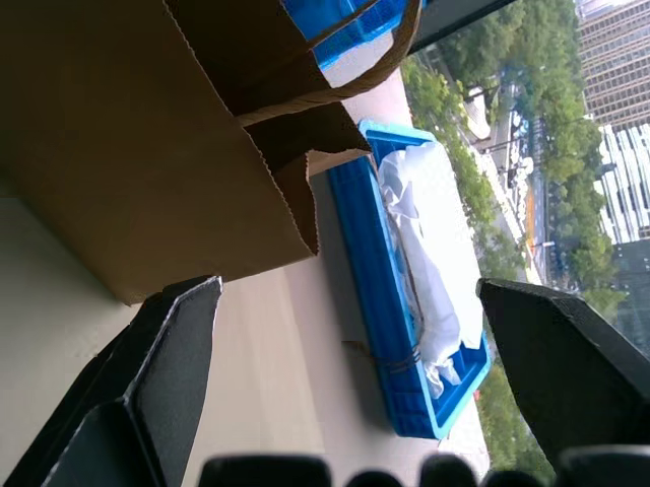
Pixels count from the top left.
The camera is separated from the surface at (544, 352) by 7.7 centimeters.
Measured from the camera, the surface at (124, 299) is 23.9 centimeters away.
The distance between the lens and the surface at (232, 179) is 15.9 centimeters.
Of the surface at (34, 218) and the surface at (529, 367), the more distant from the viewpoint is the surface at (34, 218).
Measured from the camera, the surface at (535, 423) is 7.9 centimeters away.
